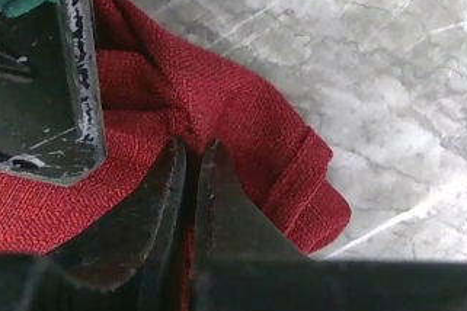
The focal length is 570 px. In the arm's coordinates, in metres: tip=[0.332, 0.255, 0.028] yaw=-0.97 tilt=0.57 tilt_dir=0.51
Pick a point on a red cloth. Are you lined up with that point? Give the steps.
Red cloth: pixel (168, 87)
Going straight down, the gripper lands at: (194, 133)
Offset right in the image ~ -0.007 m
Offset up in the image ~ 0.017 m
Image right, in the arm's axes = (cos(yaw), sin(yaw)) = (cos(-0.97), sin(-0.97)) = (0.565, -0.825)
Image up, in the arm's axes = (-sin(yaw), cos(yaw)) = (0.825, 0.565)
Move = offset right * image right + offset up * image up = -0.007 * (0.565, -0.825) + 0.017 * (0.825, 0.565) = (0.010, 0.015) m
Goal = tip + move = (0.332, 0.255) + (0.010, 0.015) = (0.342, 0.270) m
Distance to move = sqrt(0.010**2 + 0.015**2) = 0.018 m
Lined up (within 0.02 m)? 0.018 < 0.02, so yes
